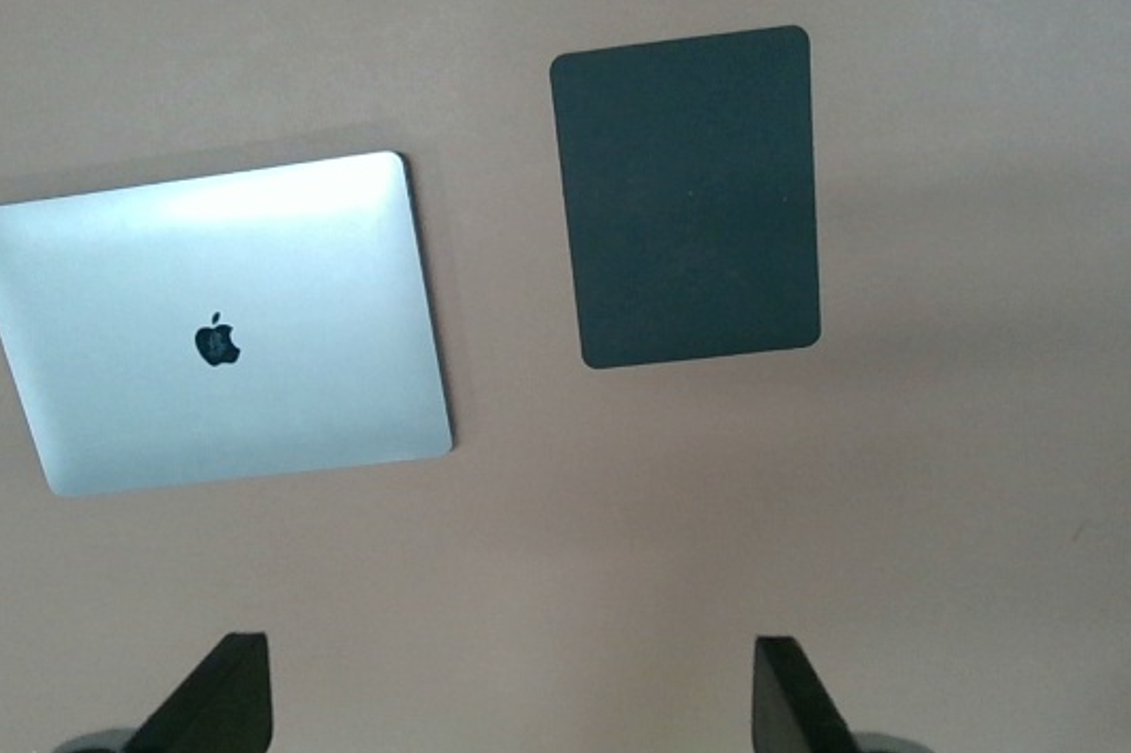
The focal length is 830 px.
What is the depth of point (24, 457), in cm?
60.6
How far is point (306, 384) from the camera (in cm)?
57.8
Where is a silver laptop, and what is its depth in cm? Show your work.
Pixel: (223, 325)
Opposite edges: (9, 360), (427, 301)
Apparent span = sqrt((427 - 9)**2 + (360 - 301)**2) = 422 px
Physical span ~ 30.6 cm
Depth = focal length * physical span / apparent span = 830 * 30.6 / 422 = 60.2 cm
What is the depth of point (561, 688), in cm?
64.8
